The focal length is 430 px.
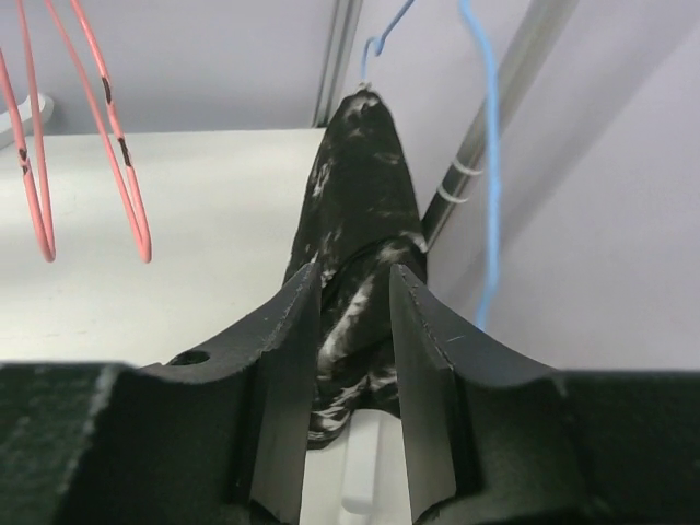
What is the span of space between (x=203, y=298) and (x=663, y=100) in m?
0.481

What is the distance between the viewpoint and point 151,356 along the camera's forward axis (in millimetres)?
461

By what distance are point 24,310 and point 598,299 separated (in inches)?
22.16

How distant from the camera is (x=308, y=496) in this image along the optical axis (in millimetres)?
402

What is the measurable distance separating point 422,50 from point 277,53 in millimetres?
251

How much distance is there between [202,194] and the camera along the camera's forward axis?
0.650 meters

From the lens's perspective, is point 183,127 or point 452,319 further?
point 183,127

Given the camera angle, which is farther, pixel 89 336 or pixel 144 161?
pixel 144 161

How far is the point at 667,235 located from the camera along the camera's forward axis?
0.261 meters

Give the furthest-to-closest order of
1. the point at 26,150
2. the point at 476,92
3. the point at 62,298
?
1. the point at 26,150
2. the point at 62,298
3. the point at 476,92

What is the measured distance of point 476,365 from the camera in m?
0.073

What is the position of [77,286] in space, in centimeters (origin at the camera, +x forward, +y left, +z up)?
(49.8, 32.7, -2.4)

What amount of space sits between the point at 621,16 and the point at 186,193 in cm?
56.9

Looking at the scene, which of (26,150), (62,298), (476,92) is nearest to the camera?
(476,92)

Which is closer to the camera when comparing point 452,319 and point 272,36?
point 452,319

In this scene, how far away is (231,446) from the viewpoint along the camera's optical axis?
0.065 metres

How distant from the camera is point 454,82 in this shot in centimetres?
43.1

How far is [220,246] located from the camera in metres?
0.588

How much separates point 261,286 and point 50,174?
35.4 centimetres

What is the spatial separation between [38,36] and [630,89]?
638 mm

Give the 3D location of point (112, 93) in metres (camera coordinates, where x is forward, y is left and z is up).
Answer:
(0.593, 0.341, 0.241)

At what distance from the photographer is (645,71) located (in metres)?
0.261

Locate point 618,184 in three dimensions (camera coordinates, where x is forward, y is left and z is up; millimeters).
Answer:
(286, -178, 55)
